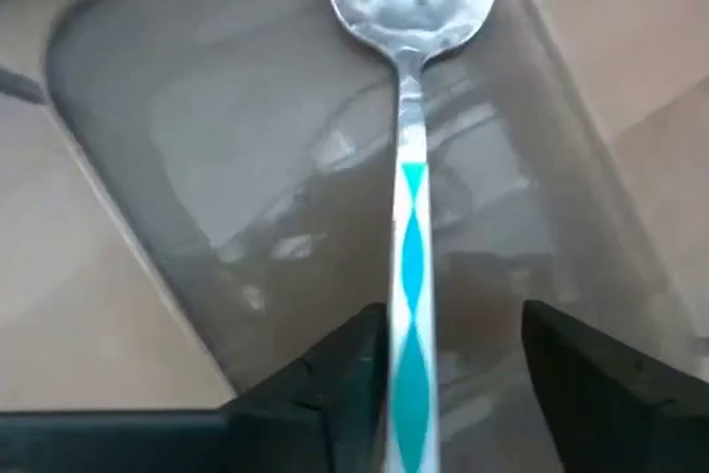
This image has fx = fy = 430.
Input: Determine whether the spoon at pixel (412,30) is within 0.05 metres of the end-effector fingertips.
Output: No
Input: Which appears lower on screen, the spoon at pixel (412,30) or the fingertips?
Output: The fingertips
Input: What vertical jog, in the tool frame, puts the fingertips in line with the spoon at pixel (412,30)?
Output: Up: 0.068 metres
